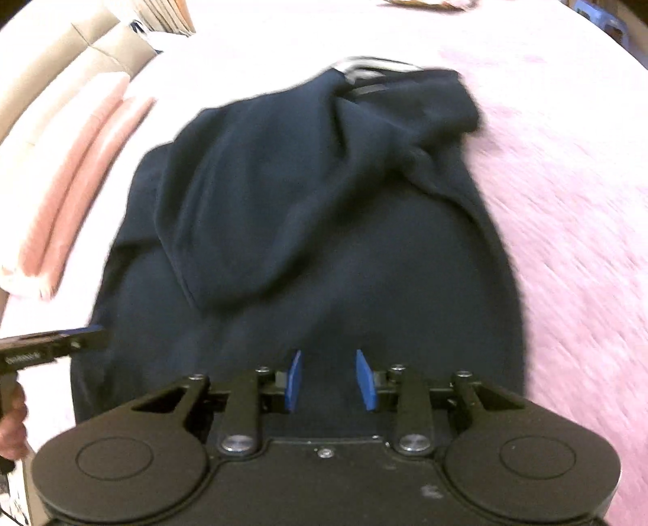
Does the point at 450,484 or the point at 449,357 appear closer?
the point at 450,484

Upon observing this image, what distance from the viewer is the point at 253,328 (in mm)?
231

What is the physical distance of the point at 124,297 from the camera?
297mm

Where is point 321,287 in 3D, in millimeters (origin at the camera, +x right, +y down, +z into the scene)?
(-5, 4, 226)

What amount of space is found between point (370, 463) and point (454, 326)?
0.153 m

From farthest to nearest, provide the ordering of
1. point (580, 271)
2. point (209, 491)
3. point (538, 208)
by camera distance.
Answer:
point (538, 208)
point (580, 271)
point (209, 491)

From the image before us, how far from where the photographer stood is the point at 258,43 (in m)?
0.564

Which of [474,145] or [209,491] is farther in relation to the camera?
[474,145]

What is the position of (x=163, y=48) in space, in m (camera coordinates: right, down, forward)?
(-1.038, -1.474, 1.247)

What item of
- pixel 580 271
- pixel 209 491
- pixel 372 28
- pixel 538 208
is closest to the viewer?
pixel 209 491

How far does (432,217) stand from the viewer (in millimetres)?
219

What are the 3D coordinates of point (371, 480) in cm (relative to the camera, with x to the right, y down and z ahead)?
(0.8, 3.6, 4.5)

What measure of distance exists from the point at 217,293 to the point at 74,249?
0.467 metres

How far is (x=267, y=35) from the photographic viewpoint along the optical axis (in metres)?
0.578

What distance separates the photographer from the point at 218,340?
23.7cm

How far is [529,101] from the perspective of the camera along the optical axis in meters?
0.253

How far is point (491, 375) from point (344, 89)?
29.3 centimetres

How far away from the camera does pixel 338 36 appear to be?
0.448 m

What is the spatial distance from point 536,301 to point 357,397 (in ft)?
0.481

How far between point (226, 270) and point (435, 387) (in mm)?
212

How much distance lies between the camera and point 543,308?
177 mm

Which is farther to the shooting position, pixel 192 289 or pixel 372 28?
pixel 372 28

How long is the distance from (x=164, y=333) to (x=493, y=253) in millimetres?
292
